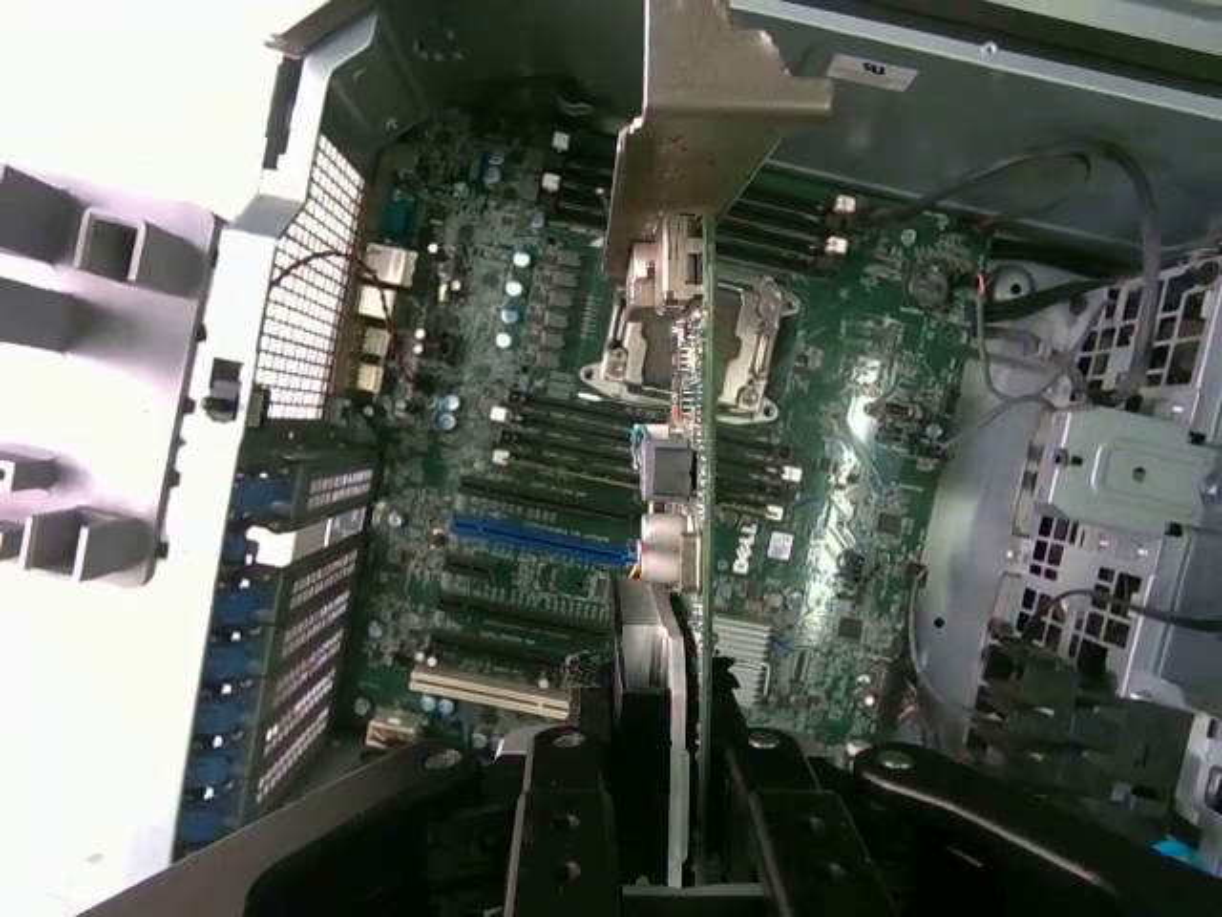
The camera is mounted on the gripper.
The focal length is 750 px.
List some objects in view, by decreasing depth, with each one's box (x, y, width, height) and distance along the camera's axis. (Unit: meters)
black cable: [985, 277, 132, 46], 0.400 m
black cable: [1020, 588, 202, 52], 0.312 m
gray metal side panel: [733, 0, 489, 245], 0.281 m

